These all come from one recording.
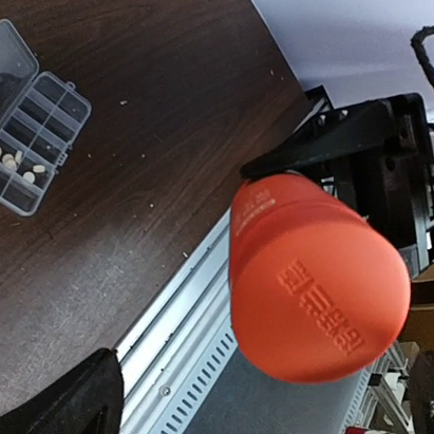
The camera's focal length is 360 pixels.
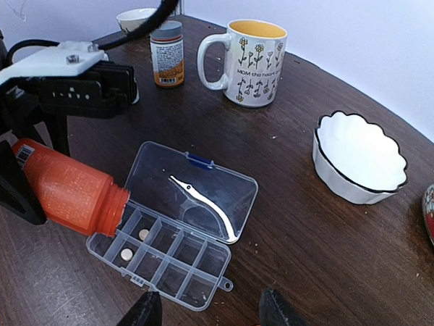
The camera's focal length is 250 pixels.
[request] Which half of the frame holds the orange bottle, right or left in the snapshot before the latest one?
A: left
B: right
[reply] B
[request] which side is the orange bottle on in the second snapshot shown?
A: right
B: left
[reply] B
